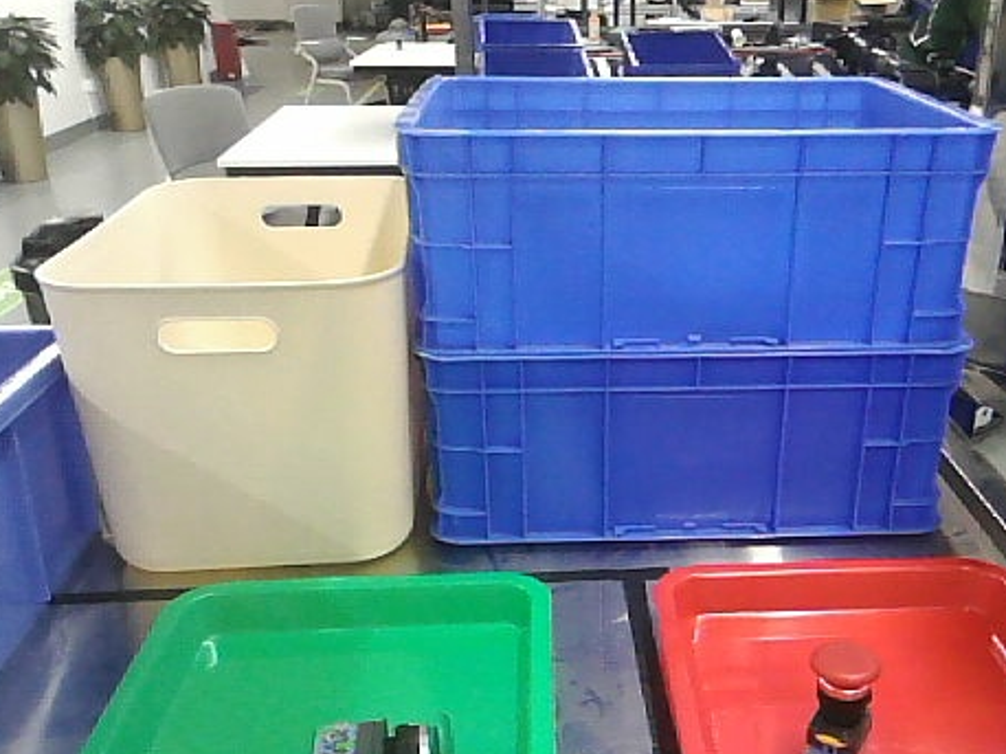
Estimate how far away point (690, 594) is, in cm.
77.2
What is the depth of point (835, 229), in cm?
77.6
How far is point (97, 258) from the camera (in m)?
0.84
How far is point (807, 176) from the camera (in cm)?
76.0
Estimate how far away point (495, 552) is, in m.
0.86
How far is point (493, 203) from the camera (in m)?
0.76
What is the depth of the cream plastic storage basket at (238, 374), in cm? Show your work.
Opposite edges: (66, 377), (411, 370)
Real span ≈ 24.2 cm
Apparent span = √((411 − 66)² + (377 − 370)²) = 345 px
Focal length ≈ 1080 px
Distance = focal length × real span ÷ apparent span = 1080 × 24.2 ÷ 345 = 75.8 cm
